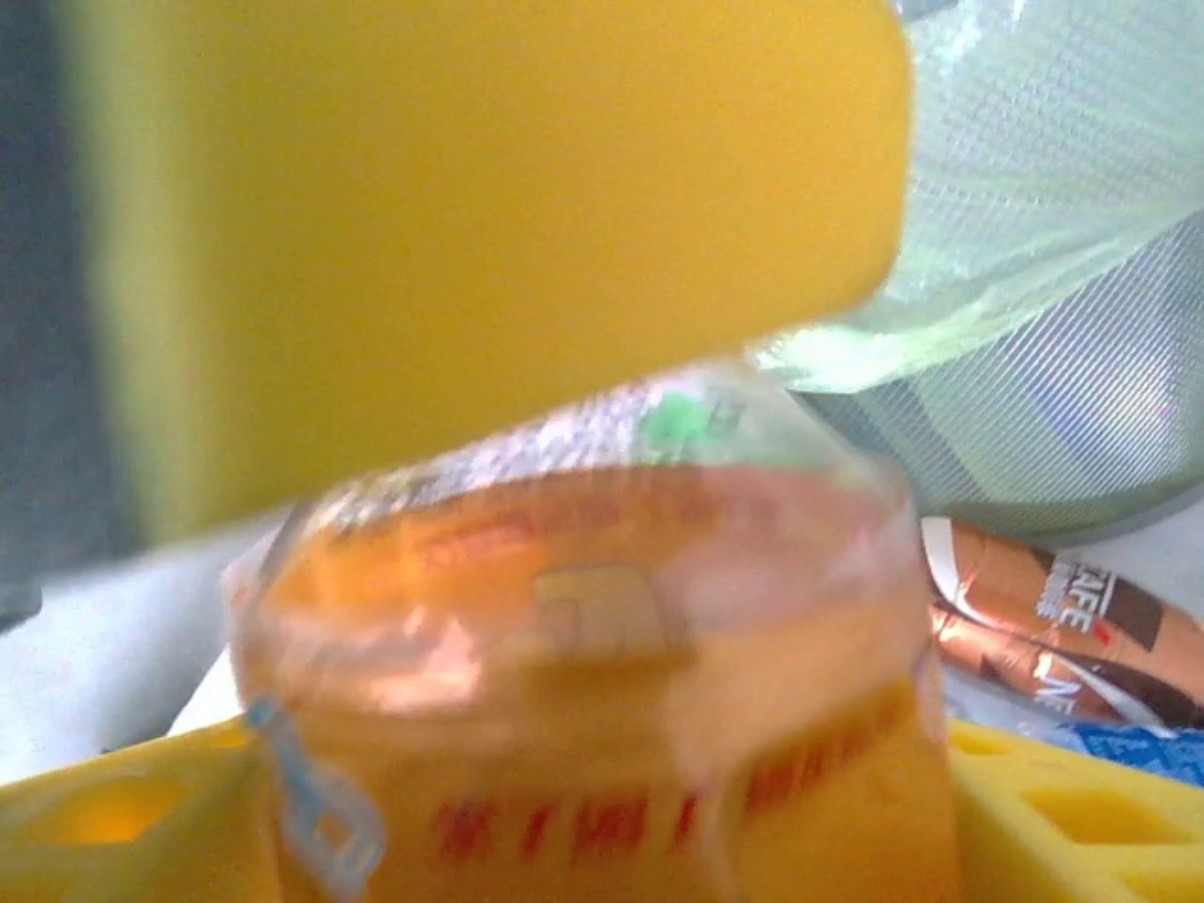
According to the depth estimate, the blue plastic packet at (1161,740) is 0.237 m from the camera.
